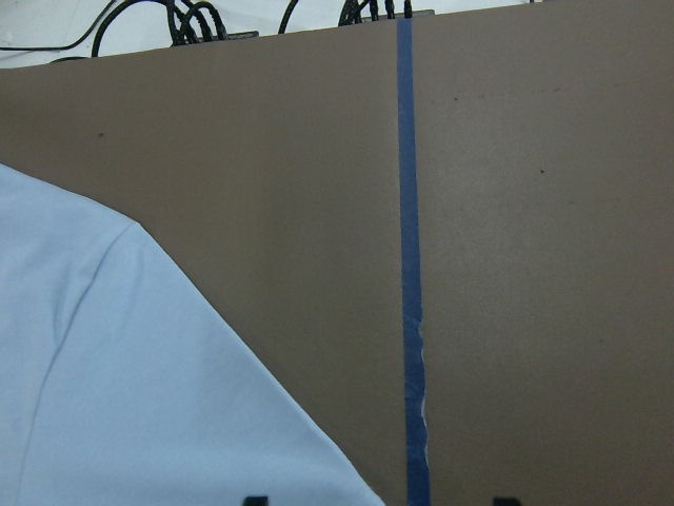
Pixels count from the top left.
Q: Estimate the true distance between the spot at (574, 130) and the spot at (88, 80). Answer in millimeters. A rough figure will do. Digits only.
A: 349
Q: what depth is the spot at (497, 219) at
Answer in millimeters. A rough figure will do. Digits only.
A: 270
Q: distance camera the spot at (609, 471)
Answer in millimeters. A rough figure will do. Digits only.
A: 211
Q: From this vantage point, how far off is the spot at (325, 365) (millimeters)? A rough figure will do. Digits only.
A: 251
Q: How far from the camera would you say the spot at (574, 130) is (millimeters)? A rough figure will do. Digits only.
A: 287
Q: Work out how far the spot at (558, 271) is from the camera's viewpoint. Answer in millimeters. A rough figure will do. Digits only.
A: 252
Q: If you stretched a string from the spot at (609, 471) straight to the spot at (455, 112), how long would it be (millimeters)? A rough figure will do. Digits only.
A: 211
